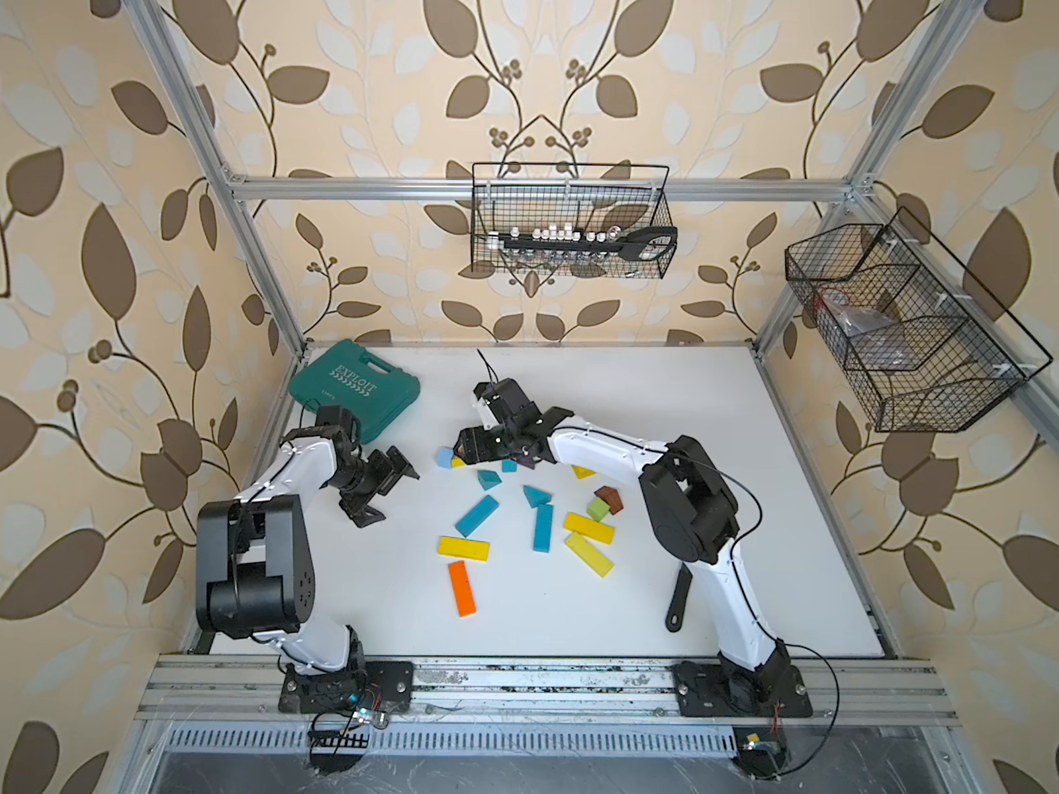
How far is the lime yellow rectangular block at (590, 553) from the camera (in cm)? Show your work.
Actual size ≈ 9.6 cm
Endpoints: (570, 533), (609, 573)
Size in the image = √((609 - 570)² + (573 - 533)²) = 56 px
Focal length ≈ 490 px
Depth = focal length × actual size / size in the image = 490 × 9.6 / 56 = 84.0 cm
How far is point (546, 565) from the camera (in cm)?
88.8
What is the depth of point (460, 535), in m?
0.917
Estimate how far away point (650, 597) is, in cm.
84.5
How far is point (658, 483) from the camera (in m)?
0.558
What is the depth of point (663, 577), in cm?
87.0
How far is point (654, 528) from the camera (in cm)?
59.1
